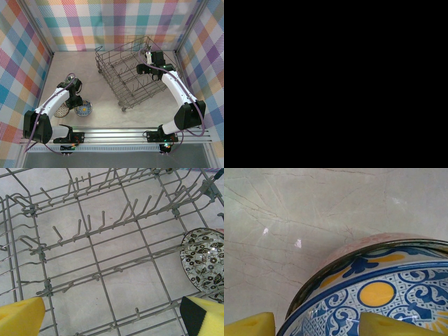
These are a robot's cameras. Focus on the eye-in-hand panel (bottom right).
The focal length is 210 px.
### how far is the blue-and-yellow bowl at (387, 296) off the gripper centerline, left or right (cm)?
4.7 cm to the right

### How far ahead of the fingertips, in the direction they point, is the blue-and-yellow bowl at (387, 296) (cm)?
~4.0 cm

